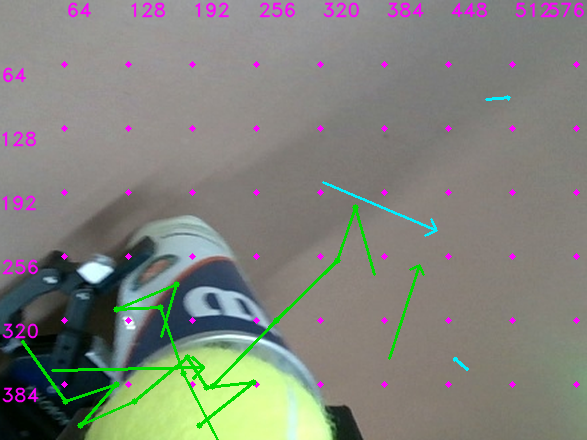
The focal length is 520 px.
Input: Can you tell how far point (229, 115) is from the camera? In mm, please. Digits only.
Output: 350
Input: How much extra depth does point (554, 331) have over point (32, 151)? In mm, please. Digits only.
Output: 170
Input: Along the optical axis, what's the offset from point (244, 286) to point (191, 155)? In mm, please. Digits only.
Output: 126
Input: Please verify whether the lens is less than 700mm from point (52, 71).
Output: yes
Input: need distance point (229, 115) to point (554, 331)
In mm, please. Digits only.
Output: 359
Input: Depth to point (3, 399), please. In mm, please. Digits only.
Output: 276
